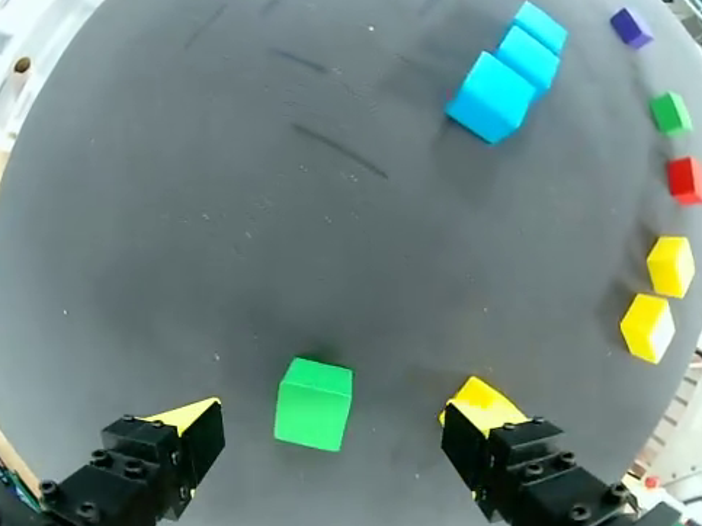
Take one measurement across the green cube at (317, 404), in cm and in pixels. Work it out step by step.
Actual span ≈ 3.0 cm
Edge pixels: (277, 396), (348, 411)
Span in the image = √((348 − 277)² + (411 − 396)²) = 73 px
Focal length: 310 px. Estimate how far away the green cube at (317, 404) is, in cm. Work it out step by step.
Depth = focal length × actual span ÷ span in the image = 310 × 3.0 ÷ 73 = 12.7 cm
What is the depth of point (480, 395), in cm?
13.1
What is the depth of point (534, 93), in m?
0.096
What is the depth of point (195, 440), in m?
0.081
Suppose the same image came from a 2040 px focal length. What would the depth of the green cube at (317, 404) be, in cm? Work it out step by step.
Depth = focal length × actual span ÷ span in the image = 2040 × 3.0 ÷ 73 = 83.8 cm
